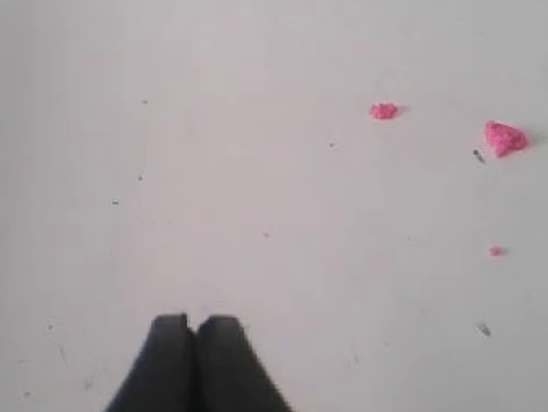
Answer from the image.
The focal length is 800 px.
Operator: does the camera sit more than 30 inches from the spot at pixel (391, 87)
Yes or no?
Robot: No.
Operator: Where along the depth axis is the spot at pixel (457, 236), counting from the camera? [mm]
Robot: Looks like 289 millimetres.
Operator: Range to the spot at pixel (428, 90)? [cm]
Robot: 33.9 centimetres from the camera.
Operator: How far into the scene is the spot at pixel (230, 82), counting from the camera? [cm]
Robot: The camera is 36.2 centimetres from the spot at pixel (230, 82).
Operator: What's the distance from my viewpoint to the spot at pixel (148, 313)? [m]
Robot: Depth: 0.286 metres.
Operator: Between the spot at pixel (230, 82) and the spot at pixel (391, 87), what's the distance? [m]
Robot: Looks like 0.072 metres.
